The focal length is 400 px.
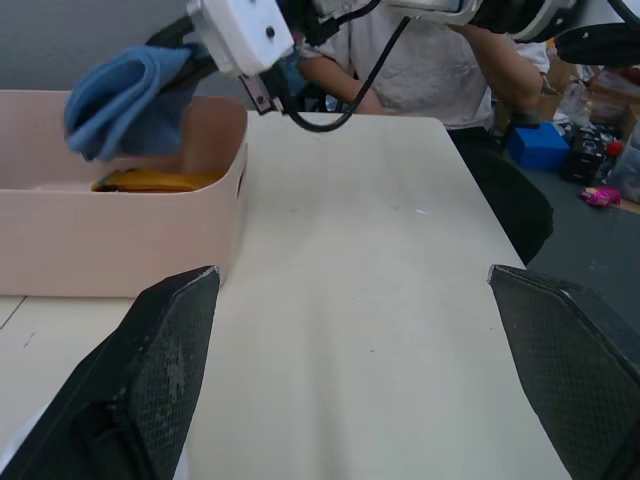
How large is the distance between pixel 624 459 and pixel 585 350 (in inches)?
0.64

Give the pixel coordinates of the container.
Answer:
(120, 240)

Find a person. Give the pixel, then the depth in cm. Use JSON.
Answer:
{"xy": [430, 59], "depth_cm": 89.5}

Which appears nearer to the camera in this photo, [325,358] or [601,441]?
[601,441]

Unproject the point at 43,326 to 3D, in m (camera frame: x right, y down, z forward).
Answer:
(-0.190, 0.060, 0.270)

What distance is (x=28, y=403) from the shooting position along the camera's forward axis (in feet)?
0.75

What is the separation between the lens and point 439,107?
950 millimetres

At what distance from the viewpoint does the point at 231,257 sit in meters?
0.32

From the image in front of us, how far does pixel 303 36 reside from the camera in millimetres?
262

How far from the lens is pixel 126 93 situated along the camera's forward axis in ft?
0.76

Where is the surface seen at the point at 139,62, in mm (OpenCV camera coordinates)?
(-104, -102, 227)

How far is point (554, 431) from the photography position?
7.4cm

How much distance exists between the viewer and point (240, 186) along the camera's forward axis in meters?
0.32

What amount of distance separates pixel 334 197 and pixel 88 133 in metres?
0.23

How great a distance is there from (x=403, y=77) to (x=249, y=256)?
0.75 m

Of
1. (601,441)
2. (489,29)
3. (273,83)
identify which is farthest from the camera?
(489,29)

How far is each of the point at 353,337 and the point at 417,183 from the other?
0.22 metres

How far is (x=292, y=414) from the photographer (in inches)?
8.87
